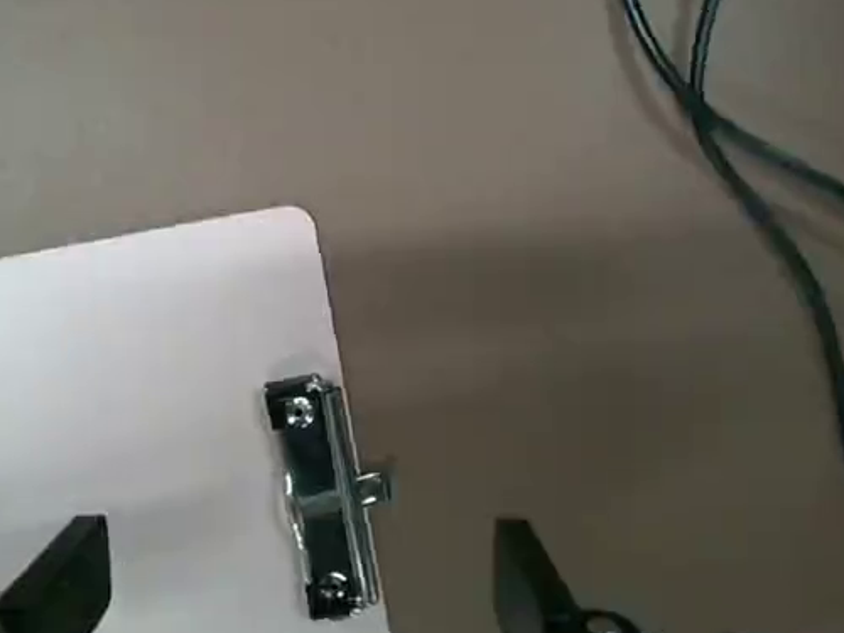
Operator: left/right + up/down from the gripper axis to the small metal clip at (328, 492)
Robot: Right 0.2 centimeters, then down 2.7 centimeters.
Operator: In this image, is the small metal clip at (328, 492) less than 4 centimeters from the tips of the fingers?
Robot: No.
